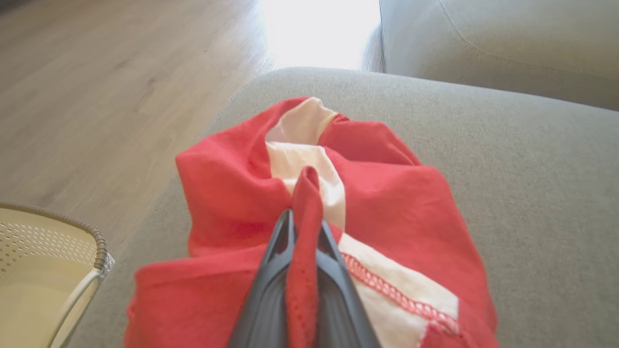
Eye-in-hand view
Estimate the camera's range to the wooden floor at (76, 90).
84.7 centimeters
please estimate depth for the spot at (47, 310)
43.0 centimeters
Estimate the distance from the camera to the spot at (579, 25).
43.6 centimeters
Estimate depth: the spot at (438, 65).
49.3 centimeters
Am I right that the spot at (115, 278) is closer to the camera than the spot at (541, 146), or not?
Yes
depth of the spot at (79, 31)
108.7 centimeters
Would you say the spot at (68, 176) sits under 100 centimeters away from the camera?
Yes
